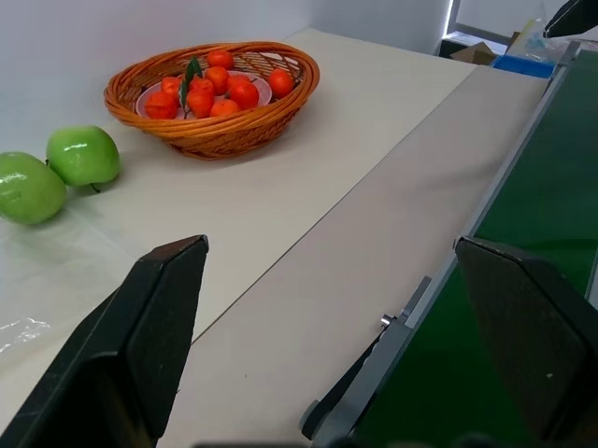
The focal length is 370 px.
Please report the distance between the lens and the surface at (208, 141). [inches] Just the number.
16.5
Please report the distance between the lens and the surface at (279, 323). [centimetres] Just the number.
31.2
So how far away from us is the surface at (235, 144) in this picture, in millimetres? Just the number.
441
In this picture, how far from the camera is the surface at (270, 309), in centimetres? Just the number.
32.3
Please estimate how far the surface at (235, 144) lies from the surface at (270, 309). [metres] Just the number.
0.214
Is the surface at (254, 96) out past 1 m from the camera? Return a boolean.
False
